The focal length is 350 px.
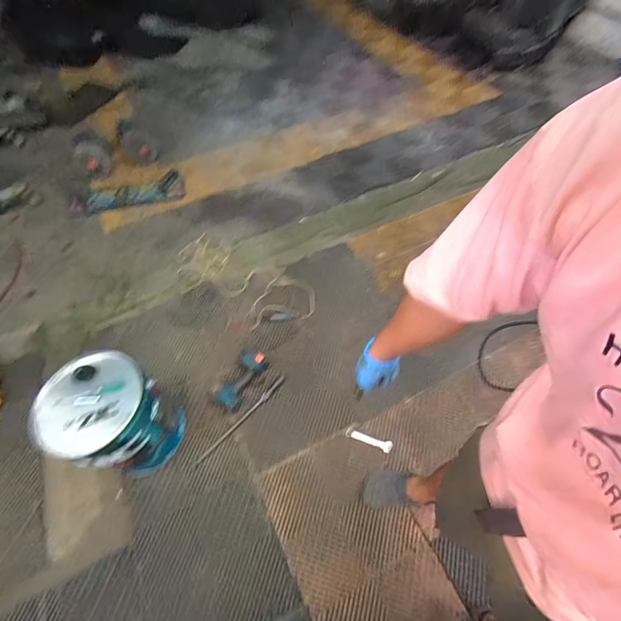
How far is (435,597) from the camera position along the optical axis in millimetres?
1032

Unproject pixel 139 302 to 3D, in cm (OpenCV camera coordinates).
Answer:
(-78.4, -3.9, 159.1)

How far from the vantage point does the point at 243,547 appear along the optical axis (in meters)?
1.116

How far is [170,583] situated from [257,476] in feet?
1.301

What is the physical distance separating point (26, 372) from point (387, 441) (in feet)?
4.822

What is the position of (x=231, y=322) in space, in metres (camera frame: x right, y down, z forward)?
(-0.358, 0.052, 1.563)

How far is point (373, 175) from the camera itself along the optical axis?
79.32 inches

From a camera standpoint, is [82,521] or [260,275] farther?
[260,275]

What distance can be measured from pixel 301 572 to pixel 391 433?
525 millimetres

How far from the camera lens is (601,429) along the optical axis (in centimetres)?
25.8

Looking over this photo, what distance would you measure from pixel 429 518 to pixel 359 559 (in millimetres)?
254

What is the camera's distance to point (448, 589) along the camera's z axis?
104.2cm

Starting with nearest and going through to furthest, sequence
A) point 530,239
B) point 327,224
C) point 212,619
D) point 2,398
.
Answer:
point 530,239, point 212,619, point 2,398, point 327,224

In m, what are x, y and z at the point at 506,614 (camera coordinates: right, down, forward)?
(0.341, 0.530, 0.603)

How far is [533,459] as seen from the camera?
35.0 centimetres

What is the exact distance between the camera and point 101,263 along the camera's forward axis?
166.6 centimetres

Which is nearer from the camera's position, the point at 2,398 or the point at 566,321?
the point at 566,321

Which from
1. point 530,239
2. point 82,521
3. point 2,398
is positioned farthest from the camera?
point 2,398

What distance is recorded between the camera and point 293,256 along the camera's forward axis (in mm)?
1734

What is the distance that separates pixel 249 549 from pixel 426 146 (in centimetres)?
227.2

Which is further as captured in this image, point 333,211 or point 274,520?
point 333,211

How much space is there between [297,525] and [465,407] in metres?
0.722

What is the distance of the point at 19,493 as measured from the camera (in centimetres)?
125.2
